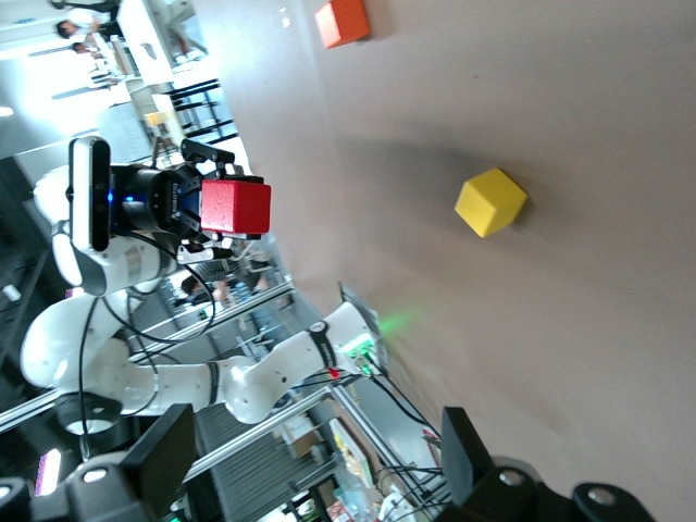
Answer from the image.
Q: To close the horizontal gap between the red block @ x=235, y=207 and the gripper by moving only the red block @ x=235, y=207, should it be shifted right or left?
A: right
Q: In which direction, left or right, would the red block @ x=235, y=207 travel across the frame if it were brought toward the middle?
A: right
